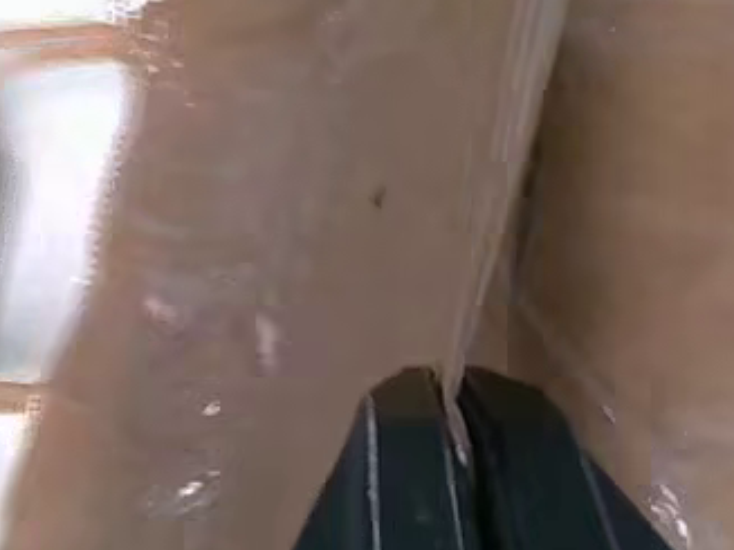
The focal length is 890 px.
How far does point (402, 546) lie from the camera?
6.5 centimetres

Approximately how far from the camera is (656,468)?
104mm

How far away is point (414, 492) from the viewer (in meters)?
0.070

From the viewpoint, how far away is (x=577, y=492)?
70 mm

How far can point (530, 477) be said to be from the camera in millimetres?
71
